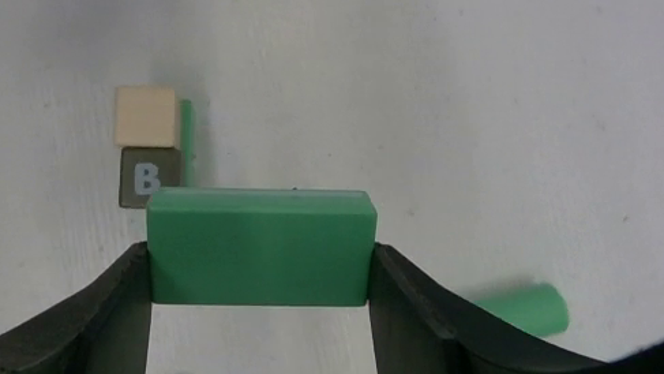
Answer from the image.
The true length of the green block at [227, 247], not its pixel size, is 6 centimeters.
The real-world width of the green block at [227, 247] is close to 3 centimeters.
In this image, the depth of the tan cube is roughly 26 centimeters.
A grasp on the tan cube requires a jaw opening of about 3 centimeters.
